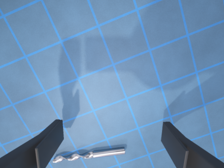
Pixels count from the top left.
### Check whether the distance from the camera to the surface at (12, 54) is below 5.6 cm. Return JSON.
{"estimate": false}

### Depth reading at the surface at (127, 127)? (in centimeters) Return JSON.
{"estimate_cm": 12.9}

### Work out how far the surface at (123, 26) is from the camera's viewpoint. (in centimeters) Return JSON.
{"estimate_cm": 10.6}

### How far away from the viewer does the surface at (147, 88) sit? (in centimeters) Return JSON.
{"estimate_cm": 11.9}

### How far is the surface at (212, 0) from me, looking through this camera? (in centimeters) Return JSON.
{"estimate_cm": 10.0}

